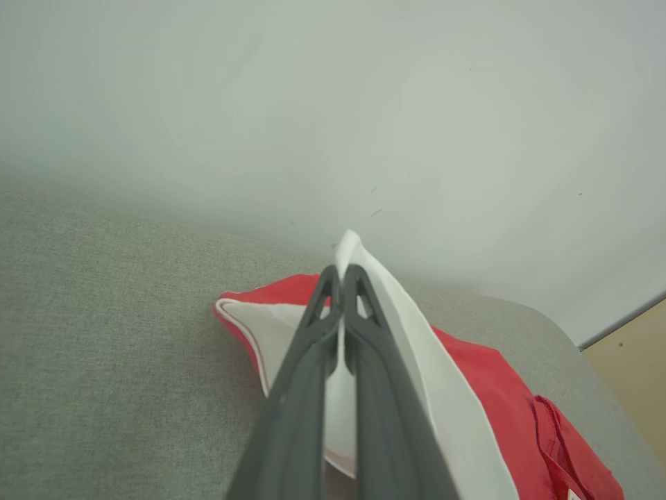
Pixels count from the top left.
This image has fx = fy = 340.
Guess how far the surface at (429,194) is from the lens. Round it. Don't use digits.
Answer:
twenty-one inches
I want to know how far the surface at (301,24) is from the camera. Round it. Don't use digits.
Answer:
thirteen inches
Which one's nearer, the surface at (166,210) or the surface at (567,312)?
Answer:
the surface at (166,210)
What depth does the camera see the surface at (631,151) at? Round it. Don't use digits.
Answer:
twenty-three inches
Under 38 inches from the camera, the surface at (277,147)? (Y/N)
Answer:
Y
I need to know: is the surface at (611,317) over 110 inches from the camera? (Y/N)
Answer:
N
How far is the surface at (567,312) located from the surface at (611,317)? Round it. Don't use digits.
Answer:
eleven inches
